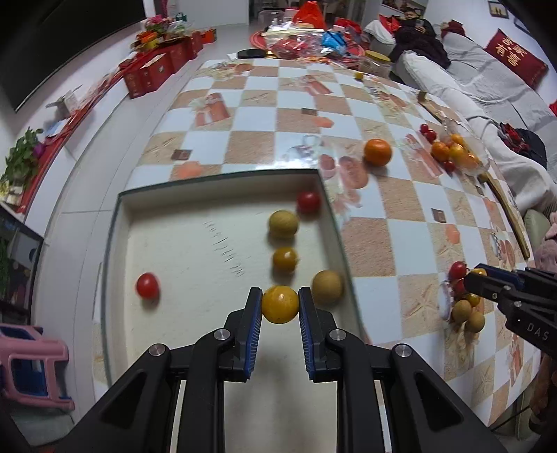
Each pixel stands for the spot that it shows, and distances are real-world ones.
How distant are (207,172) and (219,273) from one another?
0.410 feet

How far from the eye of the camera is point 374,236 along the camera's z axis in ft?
0.70

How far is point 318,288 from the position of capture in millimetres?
167

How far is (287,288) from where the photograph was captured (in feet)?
0.39

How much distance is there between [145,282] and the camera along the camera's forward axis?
0.507 feet

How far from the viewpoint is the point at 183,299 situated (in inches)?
6.68

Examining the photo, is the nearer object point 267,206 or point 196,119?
point 267,206

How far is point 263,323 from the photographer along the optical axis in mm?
168

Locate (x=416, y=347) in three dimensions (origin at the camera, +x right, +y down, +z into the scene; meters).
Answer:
(0.138, 0.111, 0.166)

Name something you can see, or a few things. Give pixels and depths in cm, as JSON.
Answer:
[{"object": "yellow tomato", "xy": [280, 304], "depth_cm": 10.8}, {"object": "tray", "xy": [223, 181], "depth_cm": 19.5}]

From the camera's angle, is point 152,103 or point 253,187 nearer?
point 253,187

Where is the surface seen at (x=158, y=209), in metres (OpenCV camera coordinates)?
(-0.132, -0.031, 0.204)

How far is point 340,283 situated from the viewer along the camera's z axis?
16.7 cm

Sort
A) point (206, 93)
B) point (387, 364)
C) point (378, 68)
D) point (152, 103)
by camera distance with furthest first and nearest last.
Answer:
point (152, 103)
point (378, 68)
point (206, 93)
point (387, 364)

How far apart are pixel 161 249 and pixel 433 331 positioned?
29.6cm

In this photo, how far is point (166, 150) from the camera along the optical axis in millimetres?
244

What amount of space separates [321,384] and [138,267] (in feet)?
0.66

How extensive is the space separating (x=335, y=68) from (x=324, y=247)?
1.594 ft
